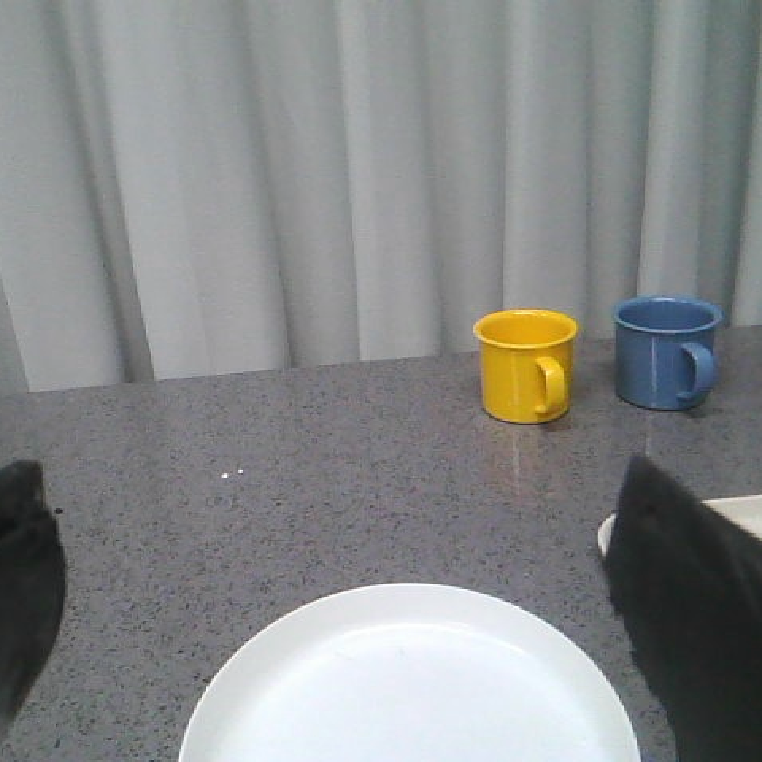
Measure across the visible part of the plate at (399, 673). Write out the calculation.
Actual span ≈ 17.4 cm
Endpoints: (218, 673), (602, 673)
Apparent span = 602 - 218 = 384 px
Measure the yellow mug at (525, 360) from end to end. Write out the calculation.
Actual span ≈ 9.3 cm
Endpoints: (525, 308), (525, 423)
Apparent span = 423 - 308 = 115 px
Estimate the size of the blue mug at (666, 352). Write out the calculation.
Actual span ≈ 6.9 cm
Endpoints: (616, 352), (711, 352)
Apparent span = 711 - 616 = 95 px
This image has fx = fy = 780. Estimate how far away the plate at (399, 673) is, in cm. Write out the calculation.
Depth = focal length * actual span / apparent span = 780 * 17.4 / 384 = 35.3 cm
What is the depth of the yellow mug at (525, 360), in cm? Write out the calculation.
Depth = focal length * actual span / apparent span = 780 * 9.3 / 115 = 63.1 cm
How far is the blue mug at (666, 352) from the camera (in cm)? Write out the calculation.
Depth = focal length * actual span / apparent span = 780 * 6.9 / 95 = 56.7 cm
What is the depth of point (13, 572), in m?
0.084
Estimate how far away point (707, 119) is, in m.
0.663
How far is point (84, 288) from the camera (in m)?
0.712
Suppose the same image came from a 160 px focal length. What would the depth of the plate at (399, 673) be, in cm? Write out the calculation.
Depth = focal length * actual span / apparent span = 160 * 17.4 / 384 = 7.2 cm
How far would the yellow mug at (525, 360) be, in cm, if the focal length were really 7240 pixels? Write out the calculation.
Depth = focal length * actual span / apparent span = 7240 * 9.3 / 115 = 585.5 cm
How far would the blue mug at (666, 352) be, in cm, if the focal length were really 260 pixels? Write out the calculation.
Depth = focal length * actual span / apparent span = 260 * 6.9 / 95 = 18.9 cm
